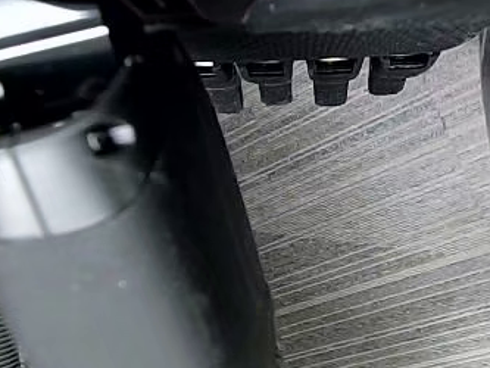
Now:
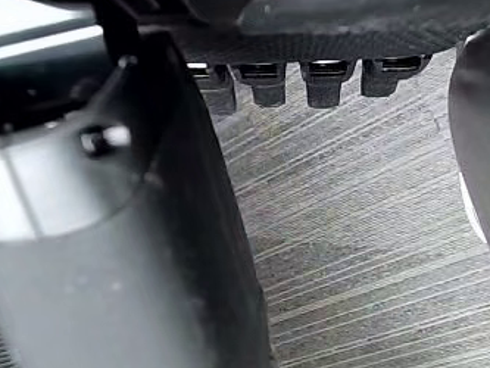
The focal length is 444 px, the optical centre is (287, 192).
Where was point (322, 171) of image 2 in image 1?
[325, 166]
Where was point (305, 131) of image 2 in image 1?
[308, 125]
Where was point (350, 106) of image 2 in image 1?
[356, 102]
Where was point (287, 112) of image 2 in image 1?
[291, 105]
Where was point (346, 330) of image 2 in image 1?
[343, 327]
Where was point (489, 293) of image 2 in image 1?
[488, 295]
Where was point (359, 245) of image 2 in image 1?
[360, 242]
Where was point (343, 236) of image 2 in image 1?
[343, 233]
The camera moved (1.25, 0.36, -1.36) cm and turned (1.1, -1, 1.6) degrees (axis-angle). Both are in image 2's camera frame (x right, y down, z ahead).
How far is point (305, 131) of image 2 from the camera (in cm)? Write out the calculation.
In image 1: (308, 125)
Lens distortion: small
With the camera's turn undone = (308, 125) rotated by (-1.1, 1, -1.6) degrees = (314, 133)
Parallax in x = 314 - 305 = 9 px, too small to triangulate
Estimated depth ≈ 64.6 cm
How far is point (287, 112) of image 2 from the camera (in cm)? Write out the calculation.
In image 1: (291, 105)
Lens distortion: small
With the camera's turn undone = (291, 105) rotated by (-1.1, 1, -1.6) degrees = (296, 114)
Parallax in x = 296 - 287 = 9 px, too small to triangulate
Estimated depth ≈ 64.7 cm
